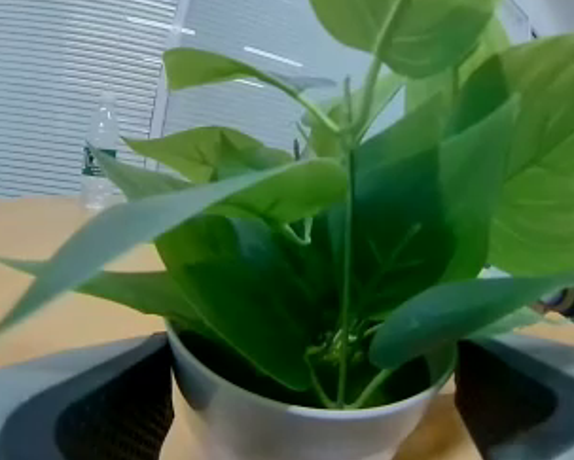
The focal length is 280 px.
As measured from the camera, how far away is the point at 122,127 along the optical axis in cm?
82.4

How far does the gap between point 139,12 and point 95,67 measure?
8.95 inches

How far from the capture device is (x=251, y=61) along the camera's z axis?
909 mm

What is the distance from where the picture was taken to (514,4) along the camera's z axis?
132.4cm

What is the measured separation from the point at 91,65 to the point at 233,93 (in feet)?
1.567

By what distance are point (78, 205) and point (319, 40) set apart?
0.991 m

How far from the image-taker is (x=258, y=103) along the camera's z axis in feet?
3.147

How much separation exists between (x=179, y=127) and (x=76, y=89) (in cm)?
35.5

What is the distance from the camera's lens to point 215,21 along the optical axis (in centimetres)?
82.4

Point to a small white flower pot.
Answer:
(290, 449)

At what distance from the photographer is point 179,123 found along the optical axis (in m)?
0.885

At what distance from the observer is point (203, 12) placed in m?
0.801

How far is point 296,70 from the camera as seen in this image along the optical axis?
0.977 metres

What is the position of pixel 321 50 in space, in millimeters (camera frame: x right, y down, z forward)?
(123, -707, 985)

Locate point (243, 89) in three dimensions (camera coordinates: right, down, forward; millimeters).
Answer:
(-161, -488, 929)
